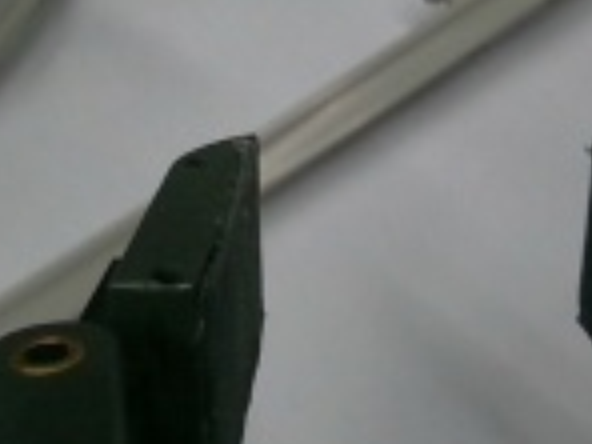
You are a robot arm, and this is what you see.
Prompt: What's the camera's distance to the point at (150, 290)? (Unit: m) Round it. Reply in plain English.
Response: Maybe 0.07 m.

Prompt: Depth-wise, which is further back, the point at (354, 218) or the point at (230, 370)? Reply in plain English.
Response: The point at (354, 218) is further away.

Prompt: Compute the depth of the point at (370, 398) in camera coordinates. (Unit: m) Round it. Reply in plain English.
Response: The point at (370, 398) sits about 0.14 m away.

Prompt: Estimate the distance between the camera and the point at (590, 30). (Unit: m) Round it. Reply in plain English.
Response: Estimated at 0.17 m.

